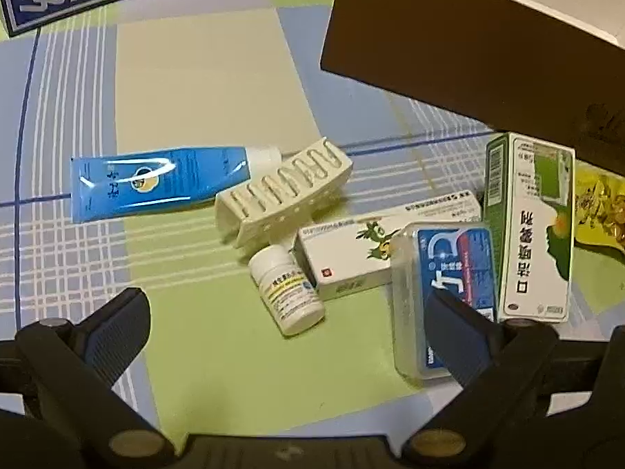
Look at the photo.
If the cream hair clip started tipping sideways toward the blue tube, which side of the cream hair clip, left or right as the camera sees it, would need a brace? Format: JSON
=> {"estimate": "left"}
Splitting the image down the middle, would the right piece hold less or more of the blue tube than the left piece? Format: JSON
=> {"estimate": "less"}
In a y-up frame laid over the photo, is the y component of the offset vector from the cream hair clip toward the small white pill bottle at (290, 289) positive or negative? Format: JSON
=> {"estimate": "negative"}
